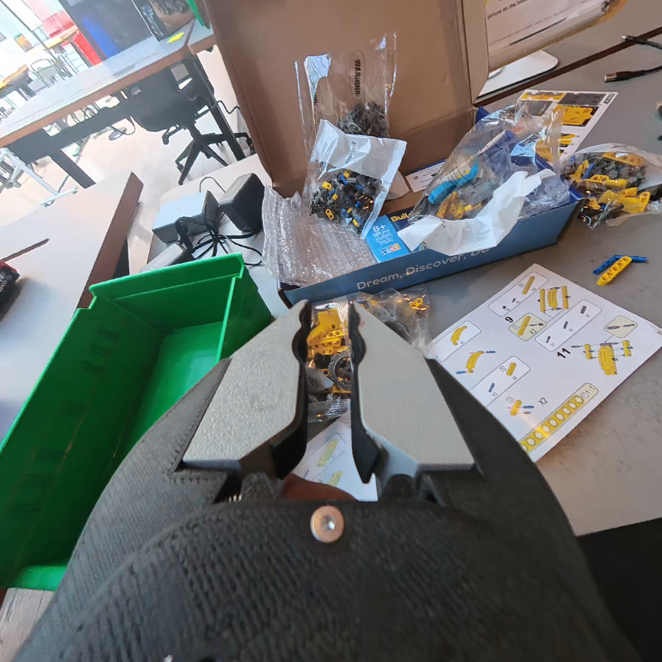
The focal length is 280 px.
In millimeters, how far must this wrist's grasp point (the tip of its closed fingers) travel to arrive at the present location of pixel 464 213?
218

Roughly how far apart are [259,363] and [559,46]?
822 millimetres

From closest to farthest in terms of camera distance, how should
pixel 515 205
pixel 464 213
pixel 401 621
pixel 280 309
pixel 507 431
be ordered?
pixel 401 621, pixel 507 431, pixel 515 205, pixel 464 213, pixel 280 309

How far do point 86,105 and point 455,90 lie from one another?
1780 mm

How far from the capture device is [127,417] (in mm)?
353

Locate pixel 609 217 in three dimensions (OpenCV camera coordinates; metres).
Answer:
(0.312, -0.127, 0.312)

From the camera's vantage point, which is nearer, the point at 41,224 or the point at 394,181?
the point at 394,181

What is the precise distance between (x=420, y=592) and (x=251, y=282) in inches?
12.40

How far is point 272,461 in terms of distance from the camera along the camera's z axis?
6.8cm

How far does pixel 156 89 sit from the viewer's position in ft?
4.665

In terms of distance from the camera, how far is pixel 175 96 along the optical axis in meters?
1.516

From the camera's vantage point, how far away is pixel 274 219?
0.363 meters

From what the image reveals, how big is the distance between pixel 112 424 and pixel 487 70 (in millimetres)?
630

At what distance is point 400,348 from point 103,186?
30.60 inches

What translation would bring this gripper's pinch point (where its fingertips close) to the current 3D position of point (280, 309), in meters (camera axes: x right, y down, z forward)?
(-0.069, -0.015, 0.230)

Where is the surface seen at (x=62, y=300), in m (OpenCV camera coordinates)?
(-0.393, -0.045, 0.407)

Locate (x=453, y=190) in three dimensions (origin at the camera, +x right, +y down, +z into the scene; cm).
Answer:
(12.1, -13.9, 27.5)

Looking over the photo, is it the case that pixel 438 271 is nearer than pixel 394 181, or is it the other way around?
pixel 438 271

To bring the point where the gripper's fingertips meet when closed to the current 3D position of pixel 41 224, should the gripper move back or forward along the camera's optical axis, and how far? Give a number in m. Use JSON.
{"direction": "forward", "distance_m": 0.430}

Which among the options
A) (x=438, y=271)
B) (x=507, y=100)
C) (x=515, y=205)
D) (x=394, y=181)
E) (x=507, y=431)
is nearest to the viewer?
(x=507, y=431)

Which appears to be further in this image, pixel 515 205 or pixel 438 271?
pixel 438 271

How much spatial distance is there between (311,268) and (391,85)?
270mm

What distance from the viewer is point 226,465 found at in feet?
0.208

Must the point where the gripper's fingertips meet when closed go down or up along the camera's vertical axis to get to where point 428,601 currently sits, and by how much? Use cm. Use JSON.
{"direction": "down", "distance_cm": 5.5}

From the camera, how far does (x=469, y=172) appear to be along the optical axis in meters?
0.254

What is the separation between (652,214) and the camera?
30.4 centimetres

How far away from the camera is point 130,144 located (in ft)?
9.776
